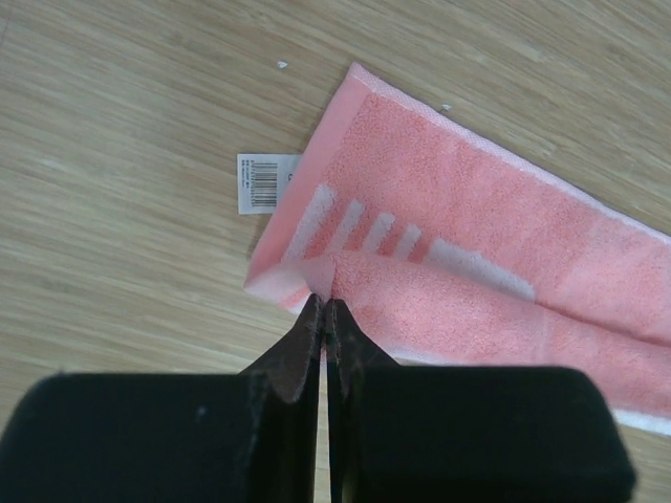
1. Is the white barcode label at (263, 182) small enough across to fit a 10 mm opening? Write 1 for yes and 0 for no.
0
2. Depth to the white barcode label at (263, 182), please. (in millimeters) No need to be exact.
206 mm
